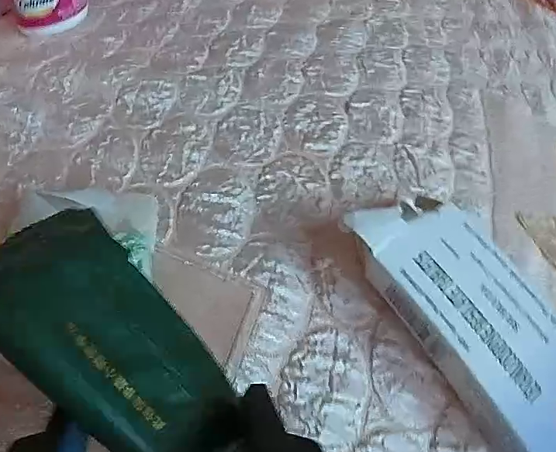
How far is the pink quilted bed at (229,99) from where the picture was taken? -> In this image, the depth of the pink quilted bed at (229,99) is roughly 21.9cm.
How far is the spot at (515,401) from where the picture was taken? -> In this image, the depth of the spot at (515,401) is roughly 12.3cm.
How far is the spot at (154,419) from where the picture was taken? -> In this image, the depth of the spot at (154,419) is roughly 9.1cm.
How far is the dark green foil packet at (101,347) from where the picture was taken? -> In this image, the depth of the dark green foil packet at (101,347) is roughly 9.0cm.
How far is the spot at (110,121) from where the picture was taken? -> In this image, the depth of the spot at (110,121) is roughly 20.5cm.
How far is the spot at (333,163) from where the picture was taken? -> In this image, the depth of the spot at (333,163) is roughly 19.9cm.
